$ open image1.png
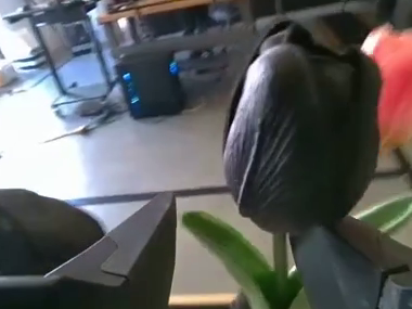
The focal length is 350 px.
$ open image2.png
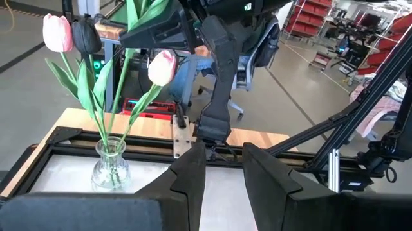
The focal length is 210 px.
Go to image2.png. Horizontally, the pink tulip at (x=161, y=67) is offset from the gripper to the left.
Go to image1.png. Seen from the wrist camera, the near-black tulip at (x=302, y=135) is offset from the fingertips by 1 centimeter right.
